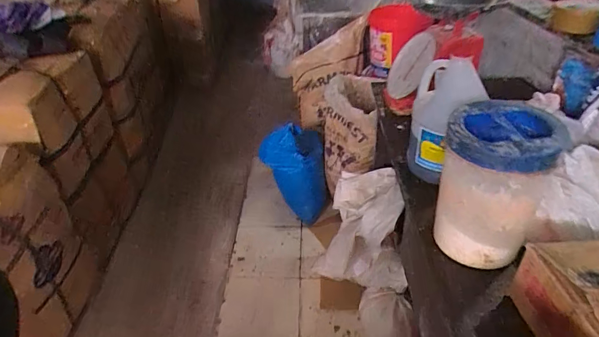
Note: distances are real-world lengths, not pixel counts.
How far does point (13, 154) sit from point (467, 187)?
4.328ft

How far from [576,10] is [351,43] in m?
0.931

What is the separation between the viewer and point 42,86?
4.363 ft

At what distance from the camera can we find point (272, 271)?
1643 mm

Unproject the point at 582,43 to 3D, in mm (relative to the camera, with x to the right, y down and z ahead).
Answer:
(728, -321, 1001)

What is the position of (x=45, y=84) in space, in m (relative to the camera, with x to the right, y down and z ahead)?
(-0.874, -0.289, 1.336)

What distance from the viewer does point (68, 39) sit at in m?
1.546

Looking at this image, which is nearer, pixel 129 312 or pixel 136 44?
pixel 129 312

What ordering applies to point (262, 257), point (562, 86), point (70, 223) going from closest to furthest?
point (562, 86) → point (70, 223) → point (262, 257)

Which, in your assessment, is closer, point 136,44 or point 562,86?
point 562,86

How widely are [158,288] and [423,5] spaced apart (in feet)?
4.604

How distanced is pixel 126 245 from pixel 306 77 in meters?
1.205

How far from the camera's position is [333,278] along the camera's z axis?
4.981 ft

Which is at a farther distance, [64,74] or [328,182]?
[328,182]

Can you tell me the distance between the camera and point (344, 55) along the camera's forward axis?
6.205 feet

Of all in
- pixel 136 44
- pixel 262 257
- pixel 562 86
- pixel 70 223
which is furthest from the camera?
pixel 136 44

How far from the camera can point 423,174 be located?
0.862 meters

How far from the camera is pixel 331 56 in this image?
1.906 m

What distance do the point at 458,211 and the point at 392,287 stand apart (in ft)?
2.679

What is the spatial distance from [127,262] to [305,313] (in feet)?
2.457

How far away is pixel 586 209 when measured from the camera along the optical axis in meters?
0.631

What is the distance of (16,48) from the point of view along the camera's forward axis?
1.398 metres

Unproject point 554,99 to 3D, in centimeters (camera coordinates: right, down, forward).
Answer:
(57.2, -15.5, 87.2)
